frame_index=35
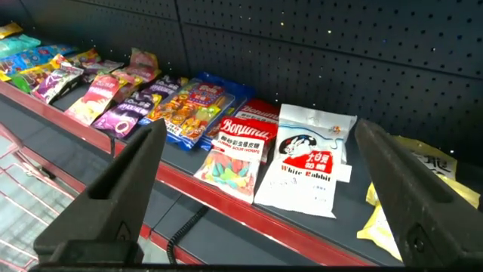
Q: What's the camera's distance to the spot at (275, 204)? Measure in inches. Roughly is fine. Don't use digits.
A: Seventeen inches.
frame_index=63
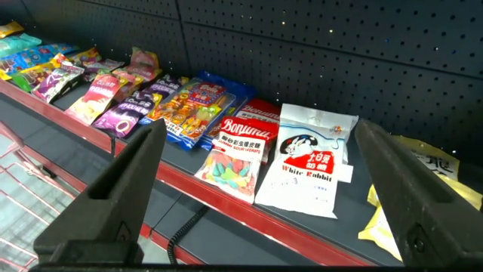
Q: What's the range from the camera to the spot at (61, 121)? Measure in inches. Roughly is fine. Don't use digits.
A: Twenty-six inches.
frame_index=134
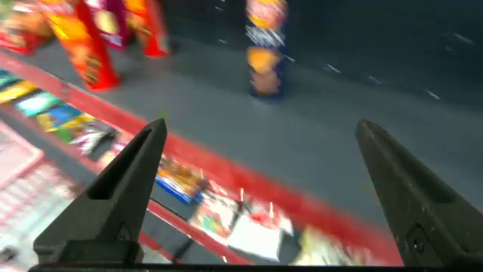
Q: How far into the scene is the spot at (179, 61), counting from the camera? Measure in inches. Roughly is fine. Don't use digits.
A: Twenty-two inches.
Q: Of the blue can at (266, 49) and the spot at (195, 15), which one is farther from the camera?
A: The spot at (195, 15).
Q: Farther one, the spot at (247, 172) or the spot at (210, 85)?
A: The spot at (210, 85).
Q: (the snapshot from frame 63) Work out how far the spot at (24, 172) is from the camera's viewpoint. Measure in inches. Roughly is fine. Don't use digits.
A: Forty-three inches.
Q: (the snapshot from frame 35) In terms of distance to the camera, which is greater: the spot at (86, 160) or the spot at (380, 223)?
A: The spot at (86, 160).
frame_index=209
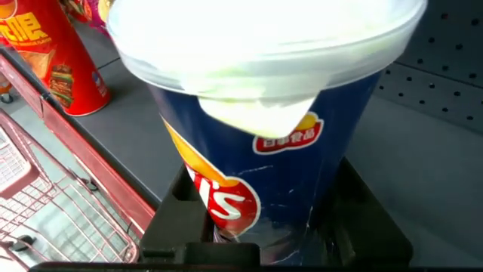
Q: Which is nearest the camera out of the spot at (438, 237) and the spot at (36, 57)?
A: The spot at (438, 237).
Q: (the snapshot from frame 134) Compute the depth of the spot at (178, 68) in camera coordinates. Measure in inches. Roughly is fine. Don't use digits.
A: Twenty-one inches.
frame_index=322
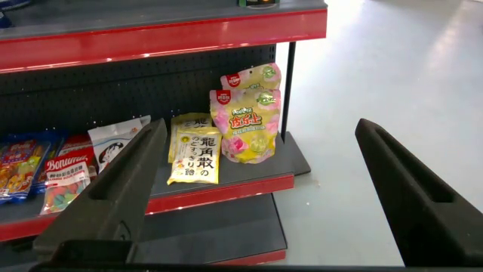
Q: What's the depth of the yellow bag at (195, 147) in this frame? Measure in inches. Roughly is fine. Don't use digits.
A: Twenty-eight inches.
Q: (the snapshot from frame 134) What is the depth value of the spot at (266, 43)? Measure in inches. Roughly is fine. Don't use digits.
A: Fifteen inches.
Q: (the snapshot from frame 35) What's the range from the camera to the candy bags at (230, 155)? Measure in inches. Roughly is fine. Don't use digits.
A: Nineteen inches.
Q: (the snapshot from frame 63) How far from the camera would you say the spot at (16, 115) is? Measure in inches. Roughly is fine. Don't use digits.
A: Fifty inches.
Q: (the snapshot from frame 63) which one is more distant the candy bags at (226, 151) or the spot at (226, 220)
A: The spot at (226, 220).
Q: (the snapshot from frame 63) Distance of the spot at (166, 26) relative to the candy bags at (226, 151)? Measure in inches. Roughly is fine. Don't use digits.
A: Sixteen inches.
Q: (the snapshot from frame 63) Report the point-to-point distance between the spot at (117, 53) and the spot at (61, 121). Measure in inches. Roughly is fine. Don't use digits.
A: Twelve inches.
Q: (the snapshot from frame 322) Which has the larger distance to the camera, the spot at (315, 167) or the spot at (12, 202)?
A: The spot at (315, 167).
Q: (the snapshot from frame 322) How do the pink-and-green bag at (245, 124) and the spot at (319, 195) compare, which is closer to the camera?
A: The pink-and-green bag at (245, 124).
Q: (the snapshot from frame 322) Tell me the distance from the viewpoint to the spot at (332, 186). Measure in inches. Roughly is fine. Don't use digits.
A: Fifty-one inches.
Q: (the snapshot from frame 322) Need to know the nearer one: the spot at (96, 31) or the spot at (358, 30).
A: The spot at (96, 31).
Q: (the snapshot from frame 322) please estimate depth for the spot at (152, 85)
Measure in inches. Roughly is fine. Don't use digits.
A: Twenty-nine inches.
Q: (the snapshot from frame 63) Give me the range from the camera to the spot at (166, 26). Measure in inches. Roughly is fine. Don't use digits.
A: Twenty-six inches.
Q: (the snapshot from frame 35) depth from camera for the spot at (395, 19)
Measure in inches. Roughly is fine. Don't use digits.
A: Sixteen inches.
